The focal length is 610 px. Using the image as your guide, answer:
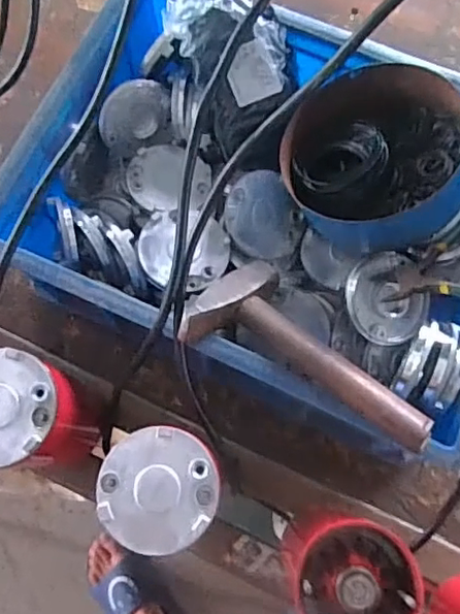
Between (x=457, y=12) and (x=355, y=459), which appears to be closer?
(x=355, y=459)

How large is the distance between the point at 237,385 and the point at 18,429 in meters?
0.23

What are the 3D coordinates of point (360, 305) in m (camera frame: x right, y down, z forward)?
(0.105, -0.001, 0.494)

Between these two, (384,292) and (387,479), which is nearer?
(384,292)

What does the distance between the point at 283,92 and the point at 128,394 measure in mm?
305

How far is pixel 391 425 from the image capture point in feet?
1.33

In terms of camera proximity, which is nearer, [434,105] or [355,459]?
[434,105]

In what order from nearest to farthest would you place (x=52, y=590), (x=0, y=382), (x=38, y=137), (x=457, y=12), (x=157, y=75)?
1. (x=0, y=382)
2. (x=38, y=137)
3. (x=157, y=75)
4. (x=457, y=12)
5. (x=52, y=590)

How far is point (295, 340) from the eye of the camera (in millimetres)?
435

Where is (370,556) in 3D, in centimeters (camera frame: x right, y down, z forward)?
(9.2, 16.3, 41.0)

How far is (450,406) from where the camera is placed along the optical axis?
1.508 ft

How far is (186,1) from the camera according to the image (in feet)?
1.57

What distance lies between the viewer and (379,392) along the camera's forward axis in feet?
1.36

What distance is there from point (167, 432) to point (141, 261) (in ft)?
0.51

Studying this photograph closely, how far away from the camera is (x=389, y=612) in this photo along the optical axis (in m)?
0.40

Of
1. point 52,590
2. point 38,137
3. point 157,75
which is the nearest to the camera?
point 38,137

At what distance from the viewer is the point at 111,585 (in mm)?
1239

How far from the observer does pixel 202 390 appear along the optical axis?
1.888 feet

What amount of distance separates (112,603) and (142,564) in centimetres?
8.6

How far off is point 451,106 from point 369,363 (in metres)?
0.22

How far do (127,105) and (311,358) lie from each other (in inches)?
11.33

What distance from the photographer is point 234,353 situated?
0.43m

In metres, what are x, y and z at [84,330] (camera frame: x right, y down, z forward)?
(-0.141, 0.022, 0.591)
